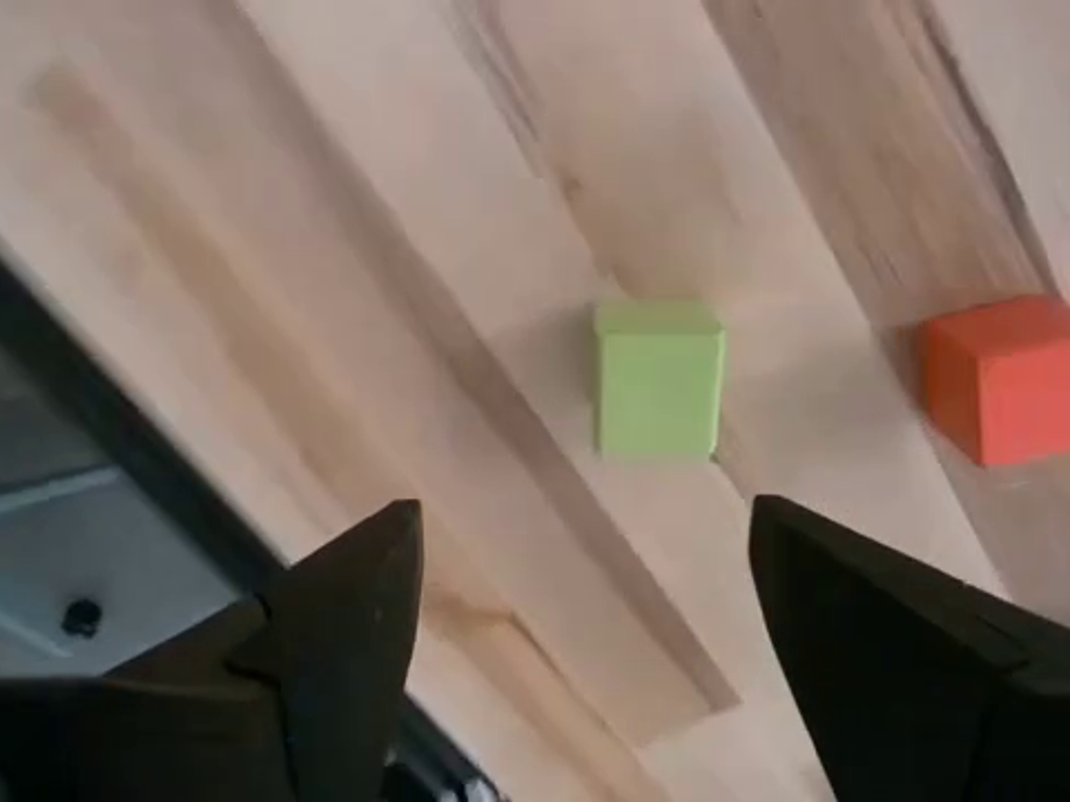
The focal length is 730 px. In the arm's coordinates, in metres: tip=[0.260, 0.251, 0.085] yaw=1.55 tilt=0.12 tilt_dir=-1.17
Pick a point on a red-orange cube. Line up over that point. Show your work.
Red-orange cube: at (1019, 355)
Going straight down, the gripper lands at: (602, 378)
Error right in the picture: about 0.093 m
Error up in the picture: about 0.007 m
Picture right, in the arm's axes = (cos(yaw), sin(yaw)) = (cos(1.55), sin(1.55)) = (0.021, 1.000)
Picture up, in the arm's axes = (-sin(yaw), cos(yaw)) = (-1.000, 0.021)
Move = error right * picture right + error up * picture up = 0.093 * (0.021, 1.000) + 0.007 * (-1.000, 0.021) = (-0.005, 0.093) m
New position = tip + move = (0.260, 0.251) + (-0.005, 0.093) = (0.255, 0.344) m
Distance to move = sqrt((-0.005)^2 + 0.093^2) = 0.093 m
Lined up before the move (within 0.02 m)? 0.093 >= 0.02, so no
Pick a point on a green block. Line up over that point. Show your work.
Green block: at (658, 335)
Going straight down, the gripper lands at: (602, 378)
Error right in the picture: about 0.013 m
Error up in the picture: about 0.010 m
Picture right, in the arm's axes = (cos(yaw), sin(yaw)) = (cos(1.55), sin(1.55)) = (0.021, 1.000)
Picture up, in the arm's axes = (-sin(yaw), cos(yaw)) = (-1.000, 0.021)
Move = error right * picture right + error up * picture up = 0.013 * (0.021, 1.000) + 0.010 * (-1.000, 0.021) = (-0.010, 0.013) m
New position = tip + move = (0.260, 0.251) + (-0.010, 0.013) = (0.250, 0.264) m
Distance to move = sqrt((-0.010)^2 + 0.013^2) = 0.016 m
Lined up before the move (within 0.02 m)? 0.016 < 0.02, so yes
